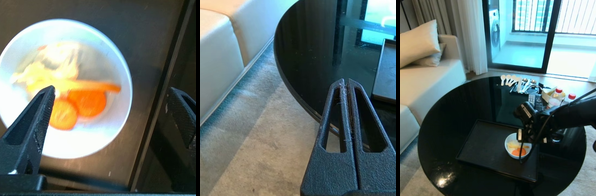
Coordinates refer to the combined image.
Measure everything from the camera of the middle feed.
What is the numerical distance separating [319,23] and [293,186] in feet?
1.93

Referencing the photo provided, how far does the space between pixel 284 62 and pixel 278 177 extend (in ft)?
1.55

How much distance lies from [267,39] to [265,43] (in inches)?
0.88

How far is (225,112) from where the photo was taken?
1078 millimetres

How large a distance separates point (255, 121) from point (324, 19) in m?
0.56

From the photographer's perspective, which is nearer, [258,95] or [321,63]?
[321,63]

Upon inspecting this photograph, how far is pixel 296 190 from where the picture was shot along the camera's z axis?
794mm

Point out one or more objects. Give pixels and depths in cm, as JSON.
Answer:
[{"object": "beige carpet", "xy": [248, 161], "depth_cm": 89.3}]

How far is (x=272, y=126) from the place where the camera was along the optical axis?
996 mm

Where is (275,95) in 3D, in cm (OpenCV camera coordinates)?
(-11.1, -1.0, 112.0)

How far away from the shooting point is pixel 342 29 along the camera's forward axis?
0.69 meters

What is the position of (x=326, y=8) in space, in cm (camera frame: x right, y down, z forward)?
(10.4, -32.6, 78.2)

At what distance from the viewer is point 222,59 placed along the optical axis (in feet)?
2.91

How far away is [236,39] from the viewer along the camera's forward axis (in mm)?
942

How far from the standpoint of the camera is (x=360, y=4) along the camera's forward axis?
31.89 inches

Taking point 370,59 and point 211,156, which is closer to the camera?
point 370,59

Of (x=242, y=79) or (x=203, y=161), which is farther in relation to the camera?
(x=242, y=79)

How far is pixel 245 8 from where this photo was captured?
0.93m
